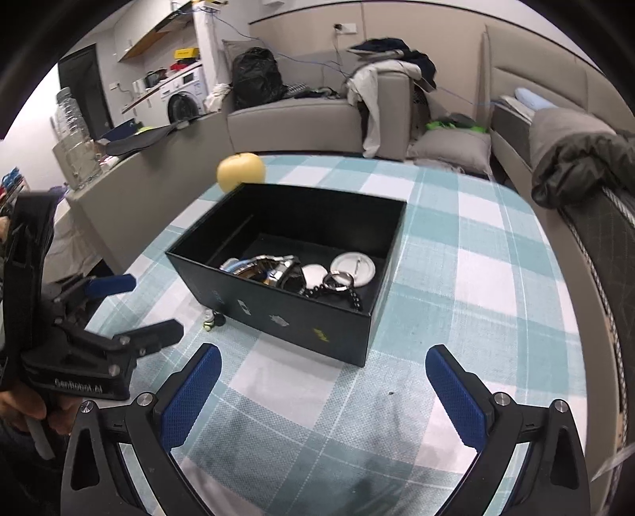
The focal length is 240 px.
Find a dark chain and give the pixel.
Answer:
[337, 283]

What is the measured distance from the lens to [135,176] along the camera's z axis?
294 mm

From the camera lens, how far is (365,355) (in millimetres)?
152

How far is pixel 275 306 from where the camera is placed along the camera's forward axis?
15.0 centimetres

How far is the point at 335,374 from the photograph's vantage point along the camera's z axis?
16.9 cm

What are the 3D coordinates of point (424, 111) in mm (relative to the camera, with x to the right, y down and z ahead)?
(704, -1163, 1353)

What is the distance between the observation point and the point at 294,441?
137mm

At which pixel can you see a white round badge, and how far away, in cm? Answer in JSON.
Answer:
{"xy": [353, 268], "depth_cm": 23.0}

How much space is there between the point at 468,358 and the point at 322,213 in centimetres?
18.3

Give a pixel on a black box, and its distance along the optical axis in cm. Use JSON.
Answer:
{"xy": [302, 314], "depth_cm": 14.3}

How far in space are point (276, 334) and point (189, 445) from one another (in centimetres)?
11.9

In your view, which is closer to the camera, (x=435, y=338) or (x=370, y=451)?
(x=370, y=451)

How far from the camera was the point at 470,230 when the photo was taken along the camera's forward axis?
266 millimetres

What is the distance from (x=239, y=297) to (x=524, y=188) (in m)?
1.081

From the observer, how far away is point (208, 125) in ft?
1.283

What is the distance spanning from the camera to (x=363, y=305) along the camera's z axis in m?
0.205

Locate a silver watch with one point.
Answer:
(266,270)

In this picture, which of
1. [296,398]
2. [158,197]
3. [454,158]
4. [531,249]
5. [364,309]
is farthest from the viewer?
[454,158]

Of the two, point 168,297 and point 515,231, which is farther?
point 515,231

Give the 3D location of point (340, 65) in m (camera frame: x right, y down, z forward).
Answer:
(0.102, -1.422, 1.201)

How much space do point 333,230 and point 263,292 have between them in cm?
11.8
